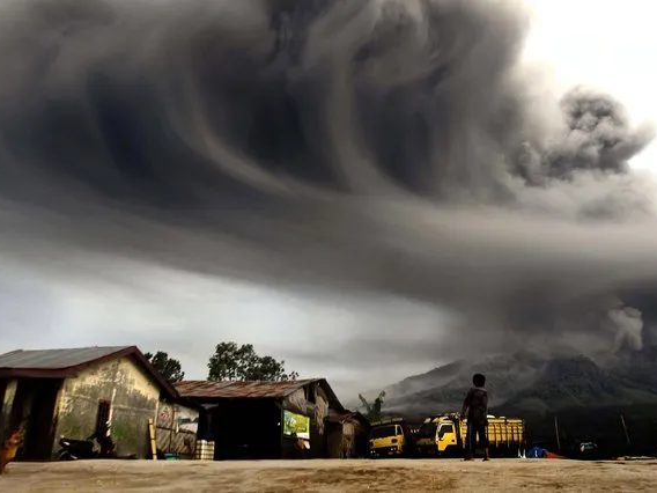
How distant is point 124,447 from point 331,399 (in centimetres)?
1901

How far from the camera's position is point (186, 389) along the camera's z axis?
3016cm

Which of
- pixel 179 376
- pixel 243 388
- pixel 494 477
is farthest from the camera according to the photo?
pixel 179 376

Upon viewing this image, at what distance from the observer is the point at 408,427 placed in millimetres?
34092

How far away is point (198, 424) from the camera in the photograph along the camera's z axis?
26.8 metres

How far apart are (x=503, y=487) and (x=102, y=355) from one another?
1704 cm

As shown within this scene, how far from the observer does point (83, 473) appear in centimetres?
879

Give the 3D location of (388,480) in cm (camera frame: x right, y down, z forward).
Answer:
(81, 319, 658)

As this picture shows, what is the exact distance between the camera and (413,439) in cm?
2935

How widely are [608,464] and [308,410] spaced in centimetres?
2463

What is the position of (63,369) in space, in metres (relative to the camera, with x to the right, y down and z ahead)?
(-9.09, 4.24, 16.38)

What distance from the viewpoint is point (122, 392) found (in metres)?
20.2

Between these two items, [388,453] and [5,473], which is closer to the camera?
[5,473]

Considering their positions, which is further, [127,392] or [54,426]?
[127,392]

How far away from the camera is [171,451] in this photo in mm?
23475

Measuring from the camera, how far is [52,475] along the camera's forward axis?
345 inches

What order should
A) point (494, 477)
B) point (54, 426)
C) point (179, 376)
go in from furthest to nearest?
point (179, 376) > point (54, 426) > point (494, 477)

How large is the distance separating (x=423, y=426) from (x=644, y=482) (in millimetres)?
24659

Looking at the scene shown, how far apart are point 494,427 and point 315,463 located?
24.2 metres

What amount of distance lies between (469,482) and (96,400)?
55.1ft

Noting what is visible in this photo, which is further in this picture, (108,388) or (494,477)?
(108,388)

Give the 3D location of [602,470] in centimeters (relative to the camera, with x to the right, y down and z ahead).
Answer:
(414, 340, 738)

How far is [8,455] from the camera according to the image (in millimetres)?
9366
